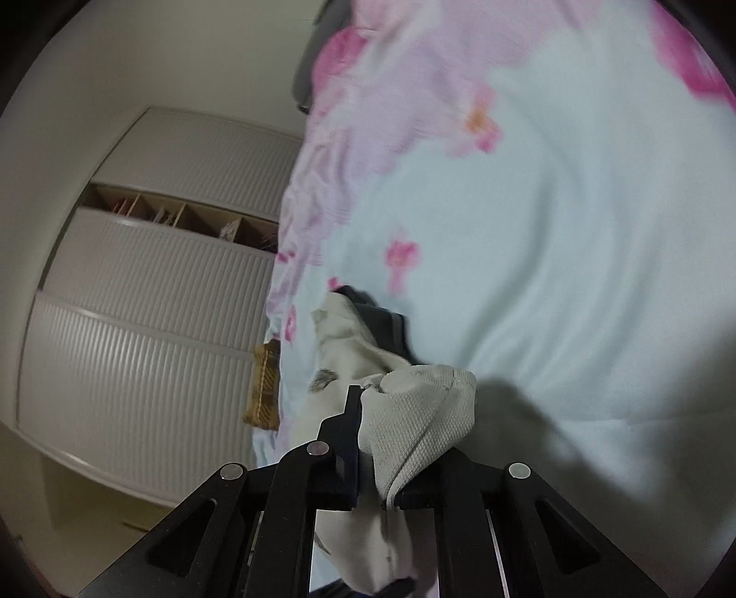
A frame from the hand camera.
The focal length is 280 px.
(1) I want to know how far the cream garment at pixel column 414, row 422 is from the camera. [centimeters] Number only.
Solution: 7.8
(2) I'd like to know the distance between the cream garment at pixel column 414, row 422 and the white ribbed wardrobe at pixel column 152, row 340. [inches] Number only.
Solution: 65.9
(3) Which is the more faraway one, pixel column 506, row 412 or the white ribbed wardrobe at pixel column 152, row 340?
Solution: white ribbed wardrobe at pixel column 152, row 340
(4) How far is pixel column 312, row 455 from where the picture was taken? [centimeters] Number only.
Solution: 7.6
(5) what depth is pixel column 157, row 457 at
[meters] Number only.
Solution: 1.056
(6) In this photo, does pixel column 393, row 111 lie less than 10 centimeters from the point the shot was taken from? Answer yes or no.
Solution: no
